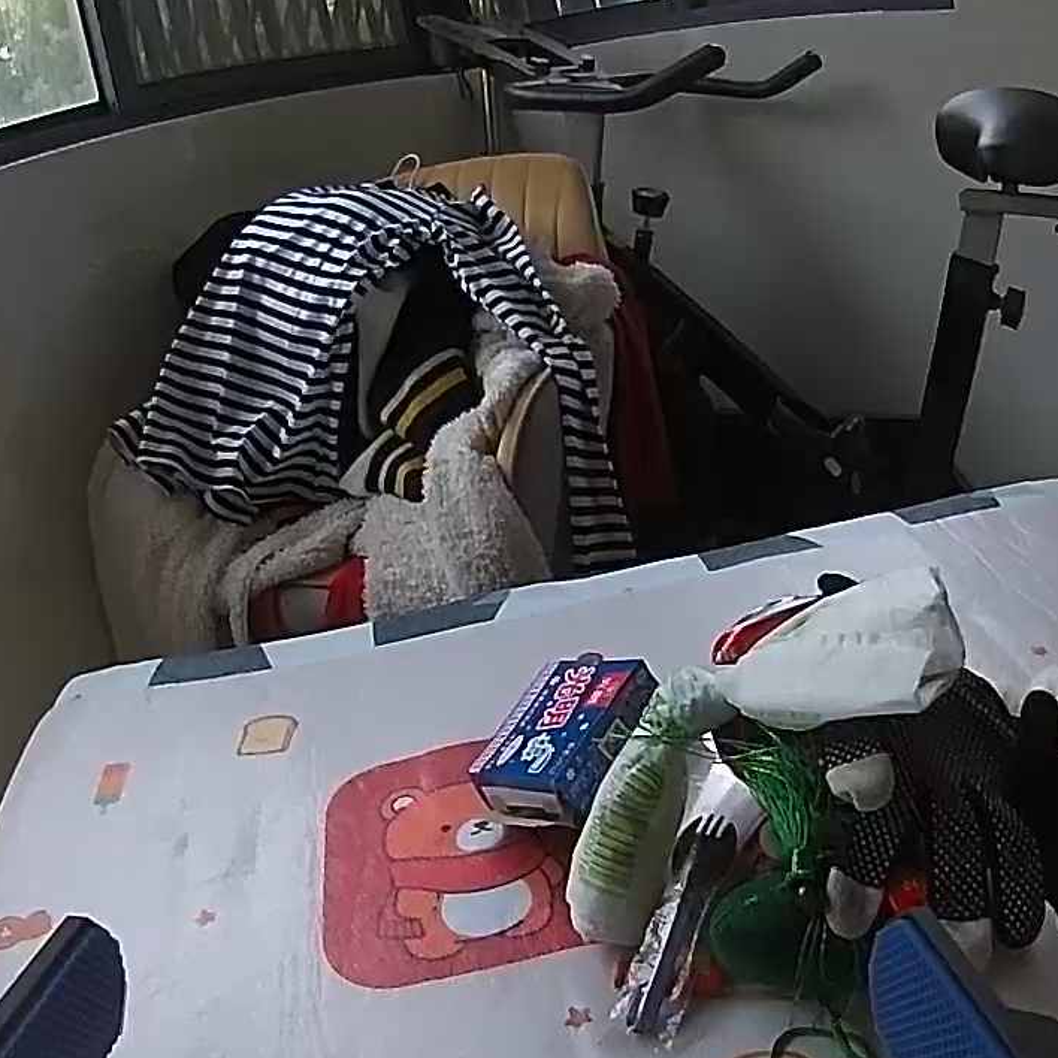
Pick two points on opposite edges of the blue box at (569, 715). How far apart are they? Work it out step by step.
Physical size ~ 9.9 cm
Endpoints: (513, 821), (601, 657)
Size in pixels = sqrt((601 - 513)**2 + (821 - 657)**2) = 186 px
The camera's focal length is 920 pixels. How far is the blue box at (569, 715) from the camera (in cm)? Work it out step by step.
Distance from the camera = focal length * physical size / size in pixels = 920 * 9.9 / 186 = 49.0 cm
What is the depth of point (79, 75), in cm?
109.0
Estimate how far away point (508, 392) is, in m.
0.84
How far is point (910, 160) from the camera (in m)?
1.10
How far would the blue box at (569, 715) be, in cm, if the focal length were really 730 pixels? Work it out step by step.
Distance from the camera = focal length * physical size / size in pixels = 730 * 9.9 / 186 = 38.9 cm
